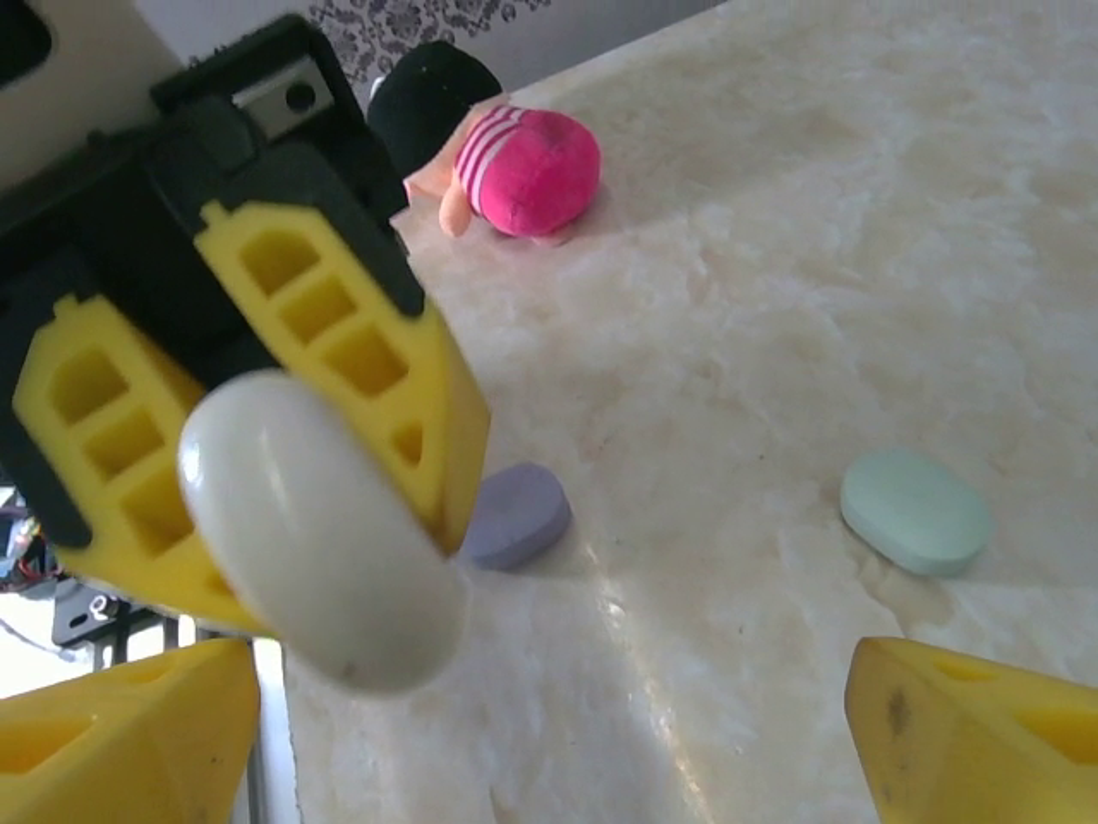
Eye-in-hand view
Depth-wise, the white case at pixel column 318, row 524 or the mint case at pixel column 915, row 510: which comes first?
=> The white case is closer to the camera.
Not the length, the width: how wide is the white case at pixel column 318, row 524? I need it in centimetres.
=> I'd put it at 2.3 cm.
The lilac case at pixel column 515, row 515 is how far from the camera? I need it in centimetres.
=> Its depth is about 32.0 cm.
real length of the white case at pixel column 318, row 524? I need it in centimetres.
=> About 4.8 cm, I think.
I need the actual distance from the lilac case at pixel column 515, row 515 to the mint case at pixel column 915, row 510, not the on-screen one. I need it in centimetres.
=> They're about 17.3 cm apart.
